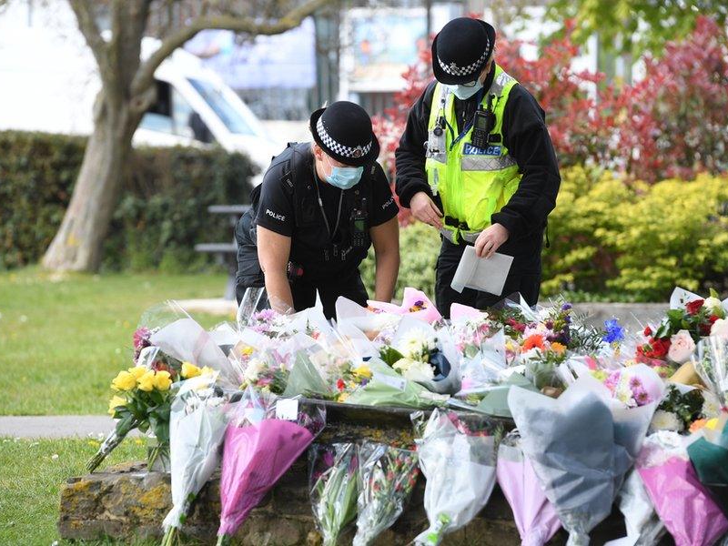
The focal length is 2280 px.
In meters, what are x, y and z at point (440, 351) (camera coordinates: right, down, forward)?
(0.26, 0.26, 7.56)

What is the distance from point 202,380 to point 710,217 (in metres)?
9.73

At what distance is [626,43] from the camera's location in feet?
82.1

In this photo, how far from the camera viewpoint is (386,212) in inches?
387

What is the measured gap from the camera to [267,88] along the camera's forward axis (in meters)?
45.7

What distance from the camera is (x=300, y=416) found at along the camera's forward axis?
7103 mm

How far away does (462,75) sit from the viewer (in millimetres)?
9021

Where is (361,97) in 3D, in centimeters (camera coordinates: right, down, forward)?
(-6, -432, 5616)

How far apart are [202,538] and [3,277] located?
71.1ft

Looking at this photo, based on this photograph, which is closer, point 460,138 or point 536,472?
point 536,472

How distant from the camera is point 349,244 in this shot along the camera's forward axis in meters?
9.85

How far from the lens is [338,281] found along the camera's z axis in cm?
1017

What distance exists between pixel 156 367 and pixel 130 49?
21.4 metres

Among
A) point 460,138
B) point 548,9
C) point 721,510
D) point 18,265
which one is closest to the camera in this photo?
point 721,510

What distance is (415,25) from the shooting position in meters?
54.7

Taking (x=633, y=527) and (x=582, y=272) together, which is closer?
(x=633, y=527)

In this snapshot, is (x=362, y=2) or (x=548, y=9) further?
(x=362, y=2)

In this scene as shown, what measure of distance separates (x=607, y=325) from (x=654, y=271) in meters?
7.81

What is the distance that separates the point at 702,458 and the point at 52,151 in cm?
2584

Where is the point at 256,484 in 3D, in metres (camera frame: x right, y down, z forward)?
(-0.32, 0.64, 6.85)

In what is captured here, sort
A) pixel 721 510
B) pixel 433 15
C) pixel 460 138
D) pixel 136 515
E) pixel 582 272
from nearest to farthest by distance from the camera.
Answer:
pixel 721 510 → pixel 136 515 → pixel 460 138 → pixel 582 272 → pixel 433 15

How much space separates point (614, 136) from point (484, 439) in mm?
13165

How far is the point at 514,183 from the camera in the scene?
9.56m
